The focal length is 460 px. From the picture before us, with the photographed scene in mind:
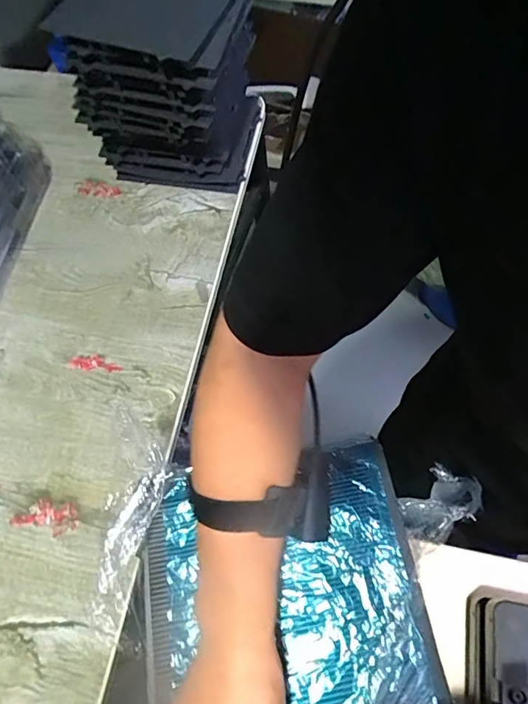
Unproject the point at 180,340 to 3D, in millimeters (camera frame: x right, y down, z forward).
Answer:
(-104, -14, 583)

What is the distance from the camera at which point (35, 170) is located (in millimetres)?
696

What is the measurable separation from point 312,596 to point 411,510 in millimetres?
138

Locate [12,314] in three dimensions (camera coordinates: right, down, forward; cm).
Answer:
(-32.7, -5.0, 62.0)

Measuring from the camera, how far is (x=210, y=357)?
0.326 m

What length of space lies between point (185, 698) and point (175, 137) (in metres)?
0.603

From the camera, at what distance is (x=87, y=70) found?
58.1 cm

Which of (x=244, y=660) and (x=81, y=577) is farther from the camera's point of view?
(x=81, y=577)

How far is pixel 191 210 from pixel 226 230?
2.36 inches

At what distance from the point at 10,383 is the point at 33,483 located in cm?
12.8

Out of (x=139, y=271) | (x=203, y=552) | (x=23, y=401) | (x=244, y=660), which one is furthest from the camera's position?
(x=139, y=271)

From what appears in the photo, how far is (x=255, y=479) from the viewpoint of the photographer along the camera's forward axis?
1.043 ft

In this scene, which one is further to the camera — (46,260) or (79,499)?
(46,260)

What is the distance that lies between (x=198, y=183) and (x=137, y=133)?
4.08 inches

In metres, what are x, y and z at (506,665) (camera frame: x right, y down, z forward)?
(0.173, 0.223, 0.323)

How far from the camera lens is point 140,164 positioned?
70.1 centimetres

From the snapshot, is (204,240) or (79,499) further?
(204,240)

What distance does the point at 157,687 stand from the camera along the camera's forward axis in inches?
14.42

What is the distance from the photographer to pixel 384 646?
1.181 feet

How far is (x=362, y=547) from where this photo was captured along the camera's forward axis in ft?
1.288

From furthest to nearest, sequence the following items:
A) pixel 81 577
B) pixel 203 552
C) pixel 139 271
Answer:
pixel 139 271 > pixel 81 577 > pixel 203 552

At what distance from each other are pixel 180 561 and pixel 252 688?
12.1 cm

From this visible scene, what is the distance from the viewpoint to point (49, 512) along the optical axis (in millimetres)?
516
